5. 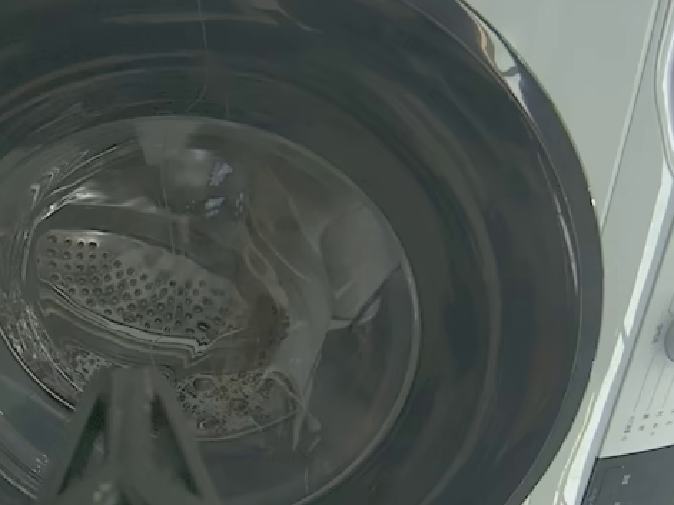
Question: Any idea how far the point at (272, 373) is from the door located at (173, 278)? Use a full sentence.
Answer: distance from the point at (272, 373) to the door located at (173, 278) is roughly 93 millimeters

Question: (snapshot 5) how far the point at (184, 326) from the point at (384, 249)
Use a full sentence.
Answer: The direct distance between the point at (184, 326) and the point at (384, 249) works out to 135 millimeters.

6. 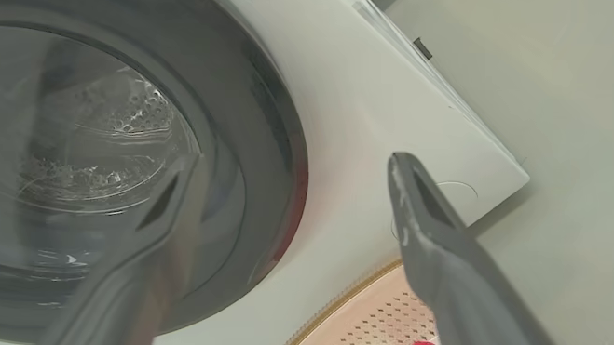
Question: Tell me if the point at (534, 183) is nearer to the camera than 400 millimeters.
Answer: no

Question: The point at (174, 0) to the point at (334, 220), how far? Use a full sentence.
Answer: From the point at (174, 0) to the point at (334, 220) it is 303 millimeters.

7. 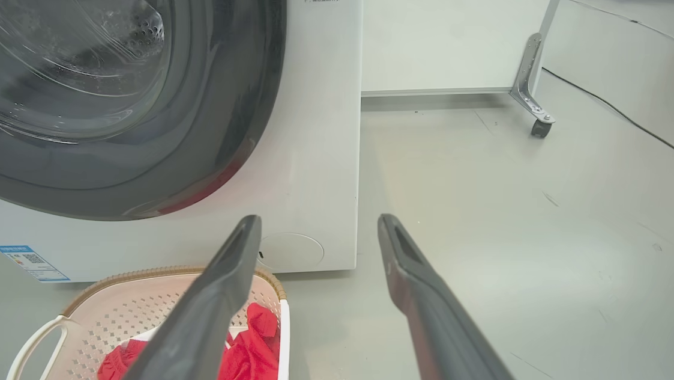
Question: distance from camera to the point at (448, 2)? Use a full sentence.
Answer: The distance from the camera to the point at (448, 2) is 814 millimeters.

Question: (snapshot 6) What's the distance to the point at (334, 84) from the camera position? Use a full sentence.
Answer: The camera sees the point at (334, 84) at a depth of 433 millimeters.

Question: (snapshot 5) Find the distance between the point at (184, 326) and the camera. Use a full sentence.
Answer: The camera sees the point at (184, 326) at a depth of 451 millimeters.

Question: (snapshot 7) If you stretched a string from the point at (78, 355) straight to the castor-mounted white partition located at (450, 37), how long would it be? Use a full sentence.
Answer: The segment joining the point at (78, 355) and the castor-mounted white partition located at (450, 37) has a length of 1050 millimeters.

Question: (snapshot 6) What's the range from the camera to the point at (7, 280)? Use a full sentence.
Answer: The camera is separated from the point at (7, 280) by 527 millimeters.

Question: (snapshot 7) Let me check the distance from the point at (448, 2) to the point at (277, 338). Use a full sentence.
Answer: The distance of the point at (448, 2) from the point at (277, 338) is about 891 millimeters.

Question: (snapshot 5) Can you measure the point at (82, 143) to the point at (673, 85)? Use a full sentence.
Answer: The 3D distance between the point at (82, 143) and the point at (673, 85) comes to 307 millimeters.

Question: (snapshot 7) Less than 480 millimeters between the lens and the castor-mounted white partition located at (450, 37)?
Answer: no

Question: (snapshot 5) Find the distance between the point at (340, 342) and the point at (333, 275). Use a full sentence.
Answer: The distance of the point at (340, 342) from the point at (333, 275) is about 46 millimeters.

